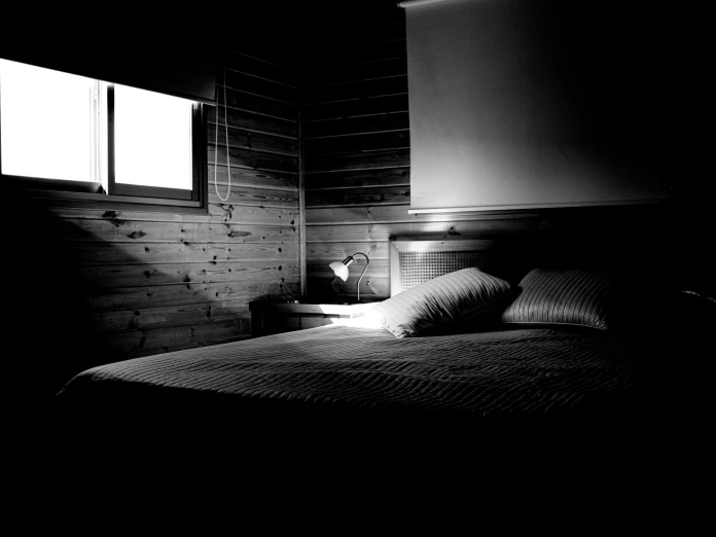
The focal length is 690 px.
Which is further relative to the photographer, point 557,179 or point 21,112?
point 557,179

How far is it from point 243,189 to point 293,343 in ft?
5.66

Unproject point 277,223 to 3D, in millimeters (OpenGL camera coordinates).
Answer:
(-526, 291, -4531)

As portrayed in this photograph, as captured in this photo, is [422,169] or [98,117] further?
[422,169]

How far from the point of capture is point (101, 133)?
3.44 meters

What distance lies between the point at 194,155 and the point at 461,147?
1536 millimetres

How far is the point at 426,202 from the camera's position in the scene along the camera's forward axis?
13.8 ft

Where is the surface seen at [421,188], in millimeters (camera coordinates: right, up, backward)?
(385, 485, -4216)

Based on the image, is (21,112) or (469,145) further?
(469,145)

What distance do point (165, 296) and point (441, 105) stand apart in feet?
6.35

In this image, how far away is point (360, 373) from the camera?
6.72 ft

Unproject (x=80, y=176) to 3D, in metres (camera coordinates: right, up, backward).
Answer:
(-1.35, 0.45, -3.41)

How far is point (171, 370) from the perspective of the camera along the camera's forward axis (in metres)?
2.16

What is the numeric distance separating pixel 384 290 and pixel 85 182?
189cm

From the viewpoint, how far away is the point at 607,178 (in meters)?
3.64

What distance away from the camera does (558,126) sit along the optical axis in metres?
3.77

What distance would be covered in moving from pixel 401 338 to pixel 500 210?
135 cm

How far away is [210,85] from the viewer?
154 inches

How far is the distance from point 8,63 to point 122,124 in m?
0.61

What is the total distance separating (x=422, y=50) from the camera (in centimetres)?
416

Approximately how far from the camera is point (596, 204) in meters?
3.68
